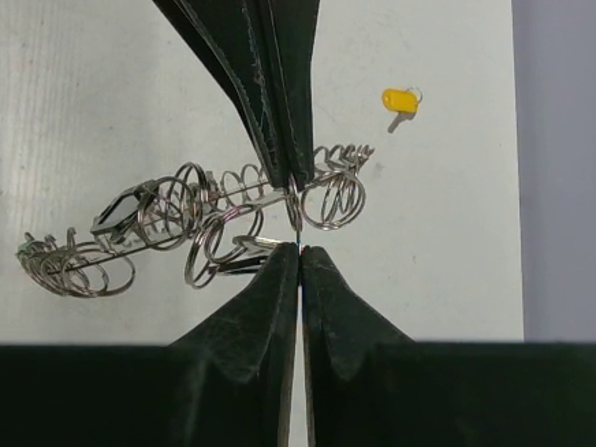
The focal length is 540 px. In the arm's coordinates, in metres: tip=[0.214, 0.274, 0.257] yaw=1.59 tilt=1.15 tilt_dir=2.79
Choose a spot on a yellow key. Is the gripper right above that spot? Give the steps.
Yellow key: at (397, 100)
Going straight down, the gripper lands at: (59, 265)
Error right in the image ≈ 0.323 m
Error up in the image ≈ 0.177 m
Image right, in the arm's axes = (cos(yaw), sin(yaw)) = (cos(1.59), sin(1.59)) = (-0.019, 1.000)
Image up, in the arm's axes = (-sin(yaw), cos(yaw)) = (-1.000, -0.019)
Move = error right × image right + error up × image up = 0.323 × (-0.019, 1.000) + 0.177 × (-1.000, -0.019) = (-0.183, 0.320) m
Target = tip + move = (0.214, 0.274) + (-0.183, 0.320) = (0.031, 0.594) m
Distance to move = √((-0.183)² + 0.320²) = 0.369 m
Lined up (within 0.02 m)? 0.369 ≥ 0.02, so no
